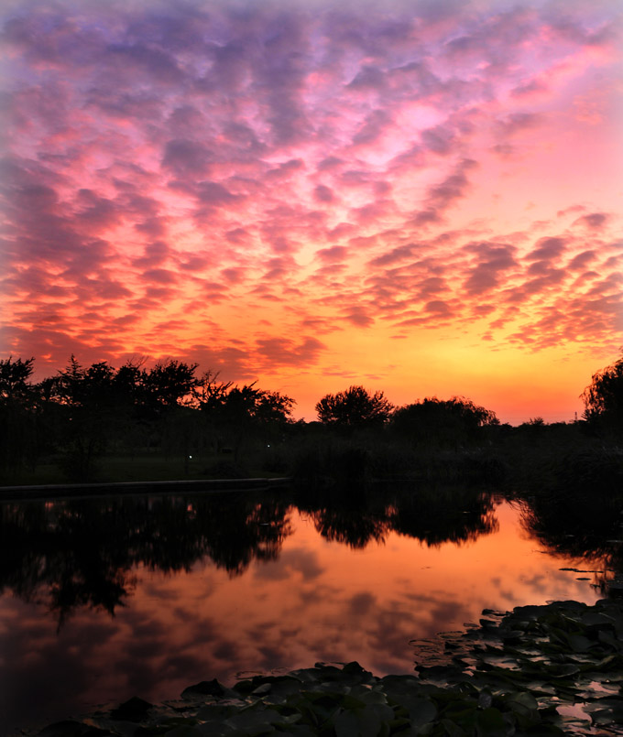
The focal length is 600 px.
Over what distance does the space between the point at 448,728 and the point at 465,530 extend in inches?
496

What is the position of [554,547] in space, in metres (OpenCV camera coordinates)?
(5.52, 4.08, 13.55)

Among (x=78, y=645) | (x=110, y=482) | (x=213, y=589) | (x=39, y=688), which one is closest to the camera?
(x=39, y=688)

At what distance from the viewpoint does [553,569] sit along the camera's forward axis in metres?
11.1

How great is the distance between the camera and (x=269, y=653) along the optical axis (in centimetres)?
647

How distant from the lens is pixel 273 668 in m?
5.98

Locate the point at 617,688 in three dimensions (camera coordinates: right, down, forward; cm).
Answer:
(264, 276, 514)

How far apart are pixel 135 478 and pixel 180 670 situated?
2321 centimetres

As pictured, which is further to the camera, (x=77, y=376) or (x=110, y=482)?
(x=77, y=376)

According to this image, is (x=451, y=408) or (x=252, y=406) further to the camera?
(x=451, y=408)

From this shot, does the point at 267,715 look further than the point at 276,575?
No

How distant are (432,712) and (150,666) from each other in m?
3.09

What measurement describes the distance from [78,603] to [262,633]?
3050 mm

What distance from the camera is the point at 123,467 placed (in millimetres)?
30844

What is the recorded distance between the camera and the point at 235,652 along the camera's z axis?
6500 millimetres

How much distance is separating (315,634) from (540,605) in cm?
310

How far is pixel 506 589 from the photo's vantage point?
9484 millimetres

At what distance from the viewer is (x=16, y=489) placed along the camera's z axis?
22.6 metres

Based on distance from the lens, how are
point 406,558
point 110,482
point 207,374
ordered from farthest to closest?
point 207,374, point 110,482, point 406,558

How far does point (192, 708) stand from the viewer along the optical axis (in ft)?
16.3

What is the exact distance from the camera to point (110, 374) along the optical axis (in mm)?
65312

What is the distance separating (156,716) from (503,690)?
2.90 m

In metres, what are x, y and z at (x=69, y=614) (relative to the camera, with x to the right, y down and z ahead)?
(-3.25, 3.31, 8.01)
